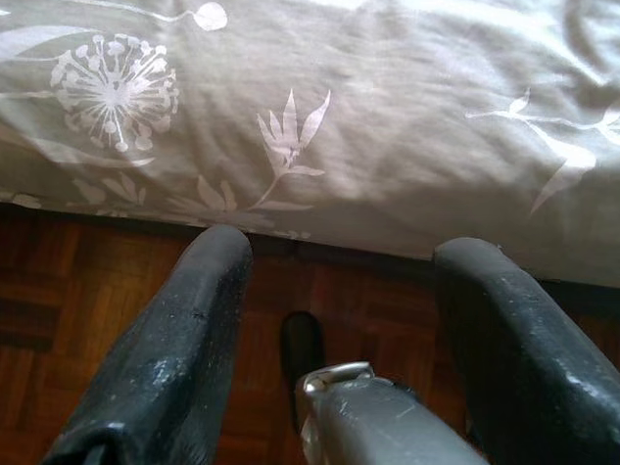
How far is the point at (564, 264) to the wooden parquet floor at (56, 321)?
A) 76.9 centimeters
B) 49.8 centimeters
A
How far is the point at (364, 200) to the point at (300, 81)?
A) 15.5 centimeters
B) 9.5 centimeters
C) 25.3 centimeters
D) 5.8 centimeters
B
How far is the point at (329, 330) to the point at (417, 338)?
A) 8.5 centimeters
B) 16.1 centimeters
B
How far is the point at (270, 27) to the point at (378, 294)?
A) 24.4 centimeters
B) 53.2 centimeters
B
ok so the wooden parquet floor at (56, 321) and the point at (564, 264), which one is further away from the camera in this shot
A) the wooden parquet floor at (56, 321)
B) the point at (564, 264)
A
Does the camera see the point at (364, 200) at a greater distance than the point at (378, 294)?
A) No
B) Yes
A
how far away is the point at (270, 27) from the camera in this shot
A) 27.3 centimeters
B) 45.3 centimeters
A
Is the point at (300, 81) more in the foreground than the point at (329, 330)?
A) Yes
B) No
A
